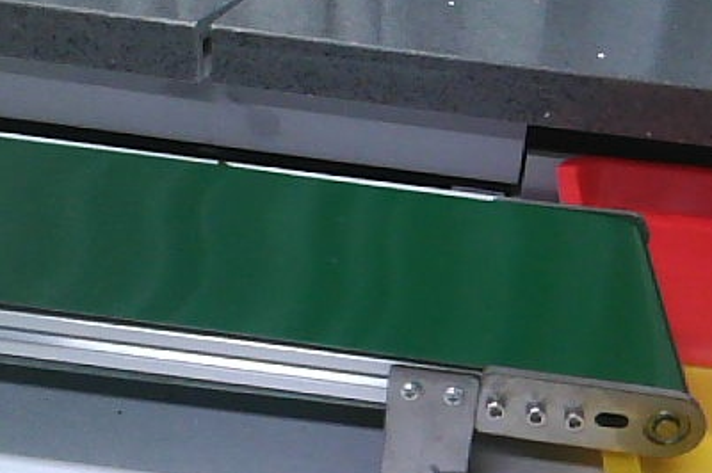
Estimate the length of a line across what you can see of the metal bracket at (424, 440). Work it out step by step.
True span ≈ 3.2 cm
Edge pixels: (387, 436), (471, 445)
Span in the image = √((471 - 387)² + (445 - 436)²) = 84 px
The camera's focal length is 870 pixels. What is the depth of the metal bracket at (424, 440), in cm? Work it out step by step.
Depth = focal length × true span / span in the image = 870 × 3.2 / 84 = 33.1 cm
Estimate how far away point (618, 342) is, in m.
0.340
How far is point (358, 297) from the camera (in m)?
0.352
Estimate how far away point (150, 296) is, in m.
0.339
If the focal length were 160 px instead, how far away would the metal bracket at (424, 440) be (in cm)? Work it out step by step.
Depth = focal length × true span / span in the image = 160 × 3.2 / 84 = 6.1 cm
